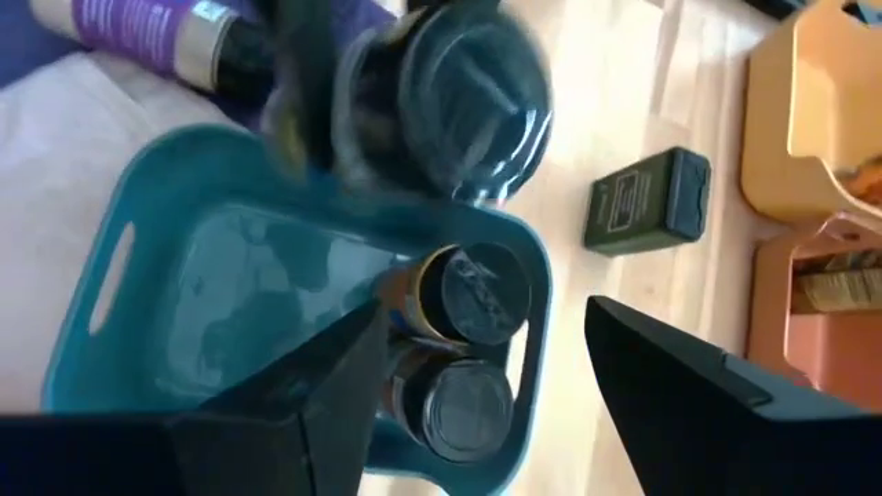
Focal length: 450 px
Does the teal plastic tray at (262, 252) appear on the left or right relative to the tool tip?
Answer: Left.
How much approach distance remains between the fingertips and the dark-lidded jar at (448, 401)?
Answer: 5.2 cm.
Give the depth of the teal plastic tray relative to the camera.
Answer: 26.2 cm.
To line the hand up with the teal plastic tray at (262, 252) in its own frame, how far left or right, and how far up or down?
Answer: 11.6 cm to the left and 3.8 cm down.
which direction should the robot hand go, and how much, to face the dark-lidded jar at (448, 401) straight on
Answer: 0.8 cm to the left and 6.6 cm down.
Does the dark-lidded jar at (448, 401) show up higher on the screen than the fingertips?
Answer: No.
